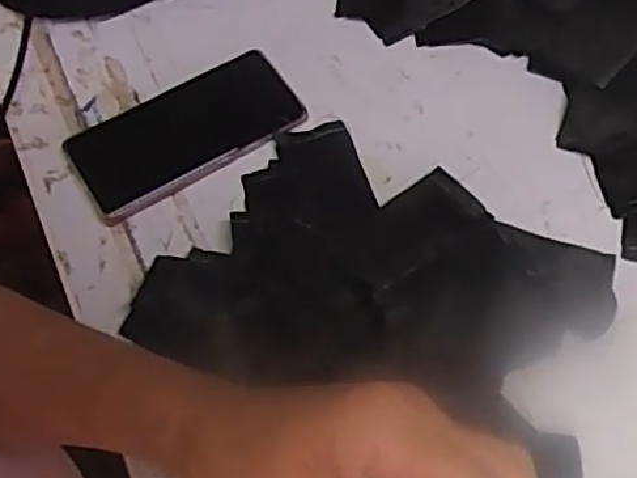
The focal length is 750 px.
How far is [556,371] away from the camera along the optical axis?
17.79 inches

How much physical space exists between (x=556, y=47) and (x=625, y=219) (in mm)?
139

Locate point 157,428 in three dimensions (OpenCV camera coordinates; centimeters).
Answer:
(-5.6, 6.6, 26.0)

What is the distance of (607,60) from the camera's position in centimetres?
53.6

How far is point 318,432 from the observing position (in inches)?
8.83

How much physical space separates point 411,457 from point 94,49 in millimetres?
469

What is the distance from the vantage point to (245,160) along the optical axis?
52.5cm

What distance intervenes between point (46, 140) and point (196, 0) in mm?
167

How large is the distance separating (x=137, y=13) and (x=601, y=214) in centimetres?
38.3

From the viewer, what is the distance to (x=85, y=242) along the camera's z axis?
0.50m

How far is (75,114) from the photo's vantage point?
555 millimetres

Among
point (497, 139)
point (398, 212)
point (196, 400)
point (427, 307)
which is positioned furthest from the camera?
point (497, 139)

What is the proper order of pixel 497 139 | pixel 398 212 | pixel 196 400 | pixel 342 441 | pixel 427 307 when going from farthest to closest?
pixel 497 139 > pixel 398 212 > pixel 427 307 > pixel 196 400 > pixel 342 441

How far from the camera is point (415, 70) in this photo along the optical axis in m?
0.57

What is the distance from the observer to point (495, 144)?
54.5 cm

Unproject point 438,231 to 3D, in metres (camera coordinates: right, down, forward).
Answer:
(0.075, -0.005, 0.470)

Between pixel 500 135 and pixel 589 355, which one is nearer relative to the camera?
pixel 589 355

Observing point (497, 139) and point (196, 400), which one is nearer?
point (196, 400)

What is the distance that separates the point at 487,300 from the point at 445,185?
94 mm

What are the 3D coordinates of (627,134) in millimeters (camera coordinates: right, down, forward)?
(215, -73, 524)

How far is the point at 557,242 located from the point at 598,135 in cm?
8.9

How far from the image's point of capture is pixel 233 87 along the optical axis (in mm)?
552

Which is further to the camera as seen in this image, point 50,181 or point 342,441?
point 50,181
